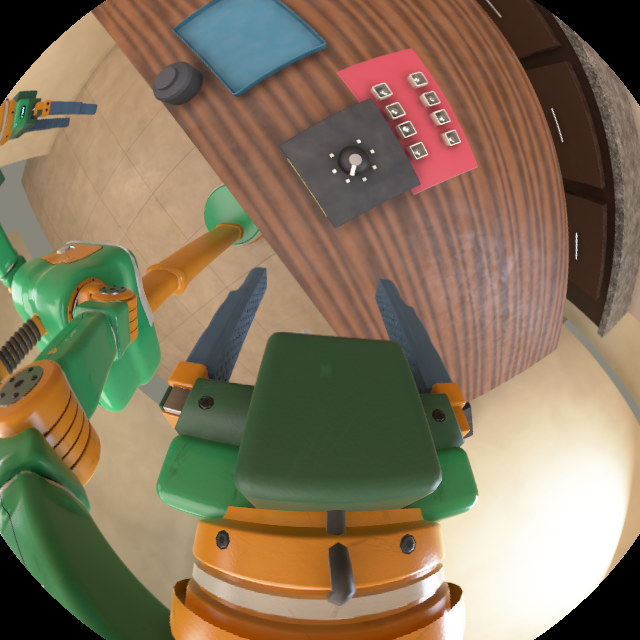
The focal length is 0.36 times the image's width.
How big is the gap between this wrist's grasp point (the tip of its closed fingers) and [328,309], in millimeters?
487

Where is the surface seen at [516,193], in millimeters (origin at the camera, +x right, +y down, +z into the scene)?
(555, -357, 417)

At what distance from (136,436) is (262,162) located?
10.776 feet

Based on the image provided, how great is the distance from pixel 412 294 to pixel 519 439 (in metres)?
1.486

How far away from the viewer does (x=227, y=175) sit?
443 millimetres

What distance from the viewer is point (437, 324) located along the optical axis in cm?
67.7

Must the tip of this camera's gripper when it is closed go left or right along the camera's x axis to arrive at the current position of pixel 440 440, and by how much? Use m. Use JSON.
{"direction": "right", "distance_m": 0.031}

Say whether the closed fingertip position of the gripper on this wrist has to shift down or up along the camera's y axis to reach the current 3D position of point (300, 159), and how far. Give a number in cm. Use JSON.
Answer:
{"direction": "up", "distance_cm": 29.8}

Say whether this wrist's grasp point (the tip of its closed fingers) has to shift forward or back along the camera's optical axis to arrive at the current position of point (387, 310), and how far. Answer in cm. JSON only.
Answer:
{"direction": "back", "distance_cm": 2.7}

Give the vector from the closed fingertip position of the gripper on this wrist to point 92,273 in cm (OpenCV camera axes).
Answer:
(-33.8, -4.2, 5.4)

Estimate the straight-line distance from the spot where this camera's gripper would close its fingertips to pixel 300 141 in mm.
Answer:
390

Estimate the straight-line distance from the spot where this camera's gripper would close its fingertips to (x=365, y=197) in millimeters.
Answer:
367

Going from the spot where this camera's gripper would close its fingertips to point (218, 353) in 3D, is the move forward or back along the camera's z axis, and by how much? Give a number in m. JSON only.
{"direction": "back", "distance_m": 0.080}

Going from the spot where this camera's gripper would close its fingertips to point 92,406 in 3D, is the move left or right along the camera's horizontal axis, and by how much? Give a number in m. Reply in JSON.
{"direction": "left", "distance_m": 0.183}

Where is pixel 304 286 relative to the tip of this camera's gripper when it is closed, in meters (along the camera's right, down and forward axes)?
(-0.043, -0.062, 0.447)

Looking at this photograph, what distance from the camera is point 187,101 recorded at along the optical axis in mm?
313

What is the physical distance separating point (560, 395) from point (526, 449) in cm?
49.7

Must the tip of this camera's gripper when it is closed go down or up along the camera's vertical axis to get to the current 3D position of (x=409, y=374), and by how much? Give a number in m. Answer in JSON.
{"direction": "down", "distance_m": 0.038}

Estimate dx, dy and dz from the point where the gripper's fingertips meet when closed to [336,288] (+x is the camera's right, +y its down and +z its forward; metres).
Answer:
(0.042, -0.057, 0.448)

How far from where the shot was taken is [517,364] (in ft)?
2.630
